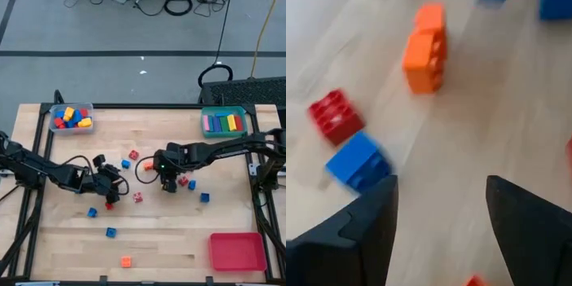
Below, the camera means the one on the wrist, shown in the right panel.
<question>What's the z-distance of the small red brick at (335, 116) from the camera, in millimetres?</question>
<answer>about 191 millimetres</answer>
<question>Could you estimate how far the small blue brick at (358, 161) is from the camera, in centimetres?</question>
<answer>about 15.6 centimetres</answer>
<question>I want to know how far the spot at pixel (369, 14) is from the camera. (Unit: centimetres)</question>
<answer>about 27.1 centimetres</answer>
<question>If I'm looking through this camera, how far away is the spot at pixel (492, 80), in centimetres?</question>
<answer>about 20.7 centimetres</answer>
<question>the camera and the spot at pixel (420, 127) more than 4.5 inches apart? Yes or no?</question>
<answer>yes</answer>
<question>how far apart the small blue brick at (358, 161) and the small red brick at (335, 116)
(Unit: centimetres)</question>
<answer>about 5.3 centimetres</answer>
